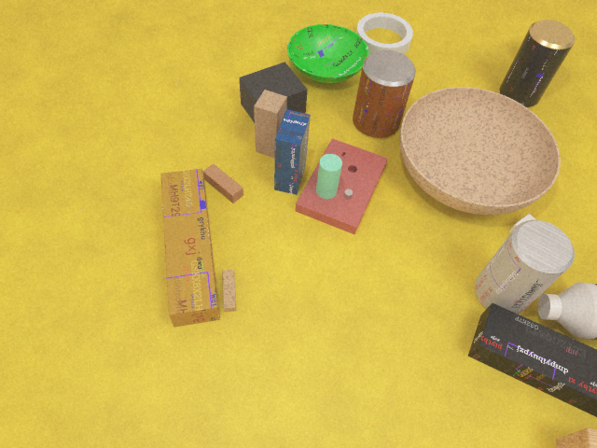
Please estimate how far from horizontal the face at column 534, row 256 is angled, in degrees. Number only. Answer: 1
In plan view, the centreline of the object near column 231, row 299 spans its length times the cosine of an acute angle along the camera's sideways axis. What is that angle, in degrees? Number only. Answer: 84
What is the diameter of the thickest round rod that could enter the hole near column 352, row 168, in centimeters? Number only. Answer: 1.3
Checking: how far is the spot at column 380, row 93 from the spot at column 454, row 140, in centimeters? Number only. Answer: 15.5
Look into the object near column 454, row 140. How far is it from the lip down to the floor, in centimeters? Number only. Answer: 5.5
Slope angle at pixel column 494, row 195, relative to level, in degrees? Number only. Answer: 0
